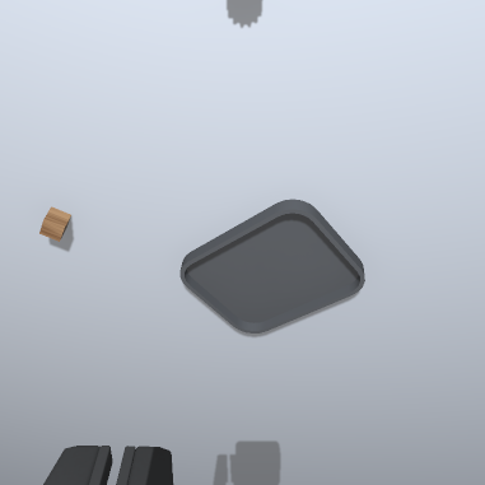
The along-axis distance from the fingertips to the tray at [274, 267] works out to 0.356 m.
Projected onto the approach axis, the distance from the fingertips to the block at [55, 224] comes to 0.344 m.
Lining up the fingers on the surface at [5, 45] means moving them 0.150 m left and 0.034 m up.
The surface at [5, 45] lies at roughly 0.373 m from the camera.
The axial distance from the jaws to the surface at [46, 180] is 0.355 m.
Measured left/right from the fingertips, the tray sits 0.056 m right.
